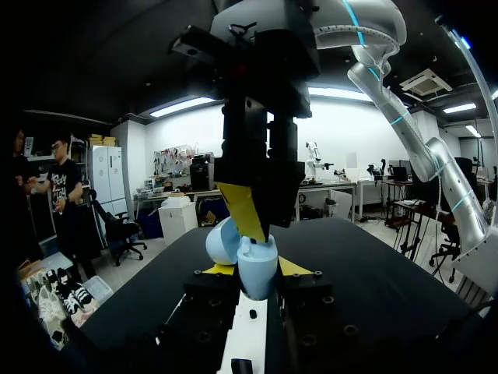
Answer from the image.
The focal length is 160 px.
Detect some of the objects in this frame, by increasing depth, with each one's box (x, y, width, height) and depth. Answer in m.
white cabinet: [159, 203, 39, 42], 2.026 m
wooden desk: [383, 180, 29, 48], 2.072 m
wooden desk: [295, 182, 62, 42], 2.196 m
tool pegboard: [154, 145, 41, 33], 3.141 m

